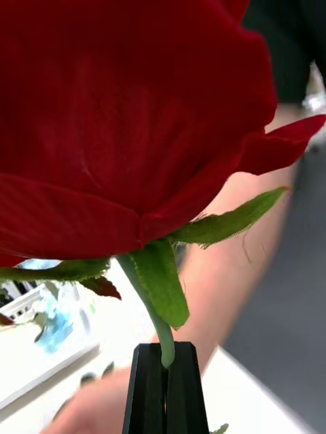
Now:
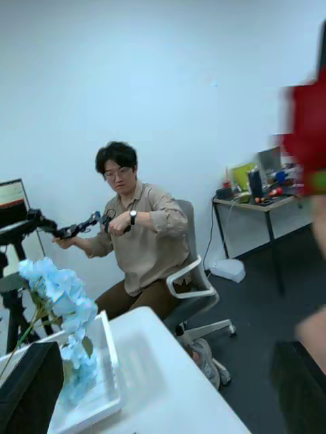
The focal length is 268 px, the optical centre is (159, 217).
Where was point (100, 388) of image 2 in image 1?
[78, 333]
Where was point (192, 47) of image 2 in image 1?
out of view
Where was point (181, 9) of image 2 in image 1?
out of view
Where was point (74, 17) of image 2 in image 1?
out of view
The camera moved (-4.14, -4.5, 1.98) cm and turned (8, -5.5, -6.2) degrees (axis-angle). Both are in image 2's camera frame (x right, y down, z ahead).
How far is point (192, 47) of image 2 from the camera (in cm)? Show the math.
Same point in image 1: out of view, so can't triangulate
Estimated depth ≈ 219.7 cm
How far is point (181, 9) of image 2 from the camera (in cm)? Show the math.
Same point in image 1: out of view, so can't triangulate
Estimated depth ≈ 212.7 cm
